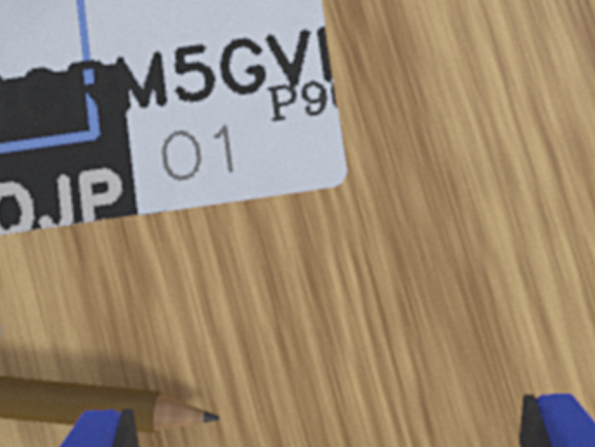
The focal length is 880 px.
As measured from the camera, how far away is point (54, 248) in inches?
6.99

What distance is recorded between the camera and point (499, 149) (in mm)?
176

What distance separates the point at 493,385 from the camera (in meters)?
0.170

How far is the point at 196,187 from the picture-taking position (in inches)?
6.96

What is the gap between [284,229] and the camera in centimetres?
17.6

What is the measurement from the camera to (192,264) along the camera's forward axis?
176mm

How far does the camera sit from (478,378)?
17.1cm

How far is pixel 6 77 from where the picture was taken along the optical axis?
0.596 ft

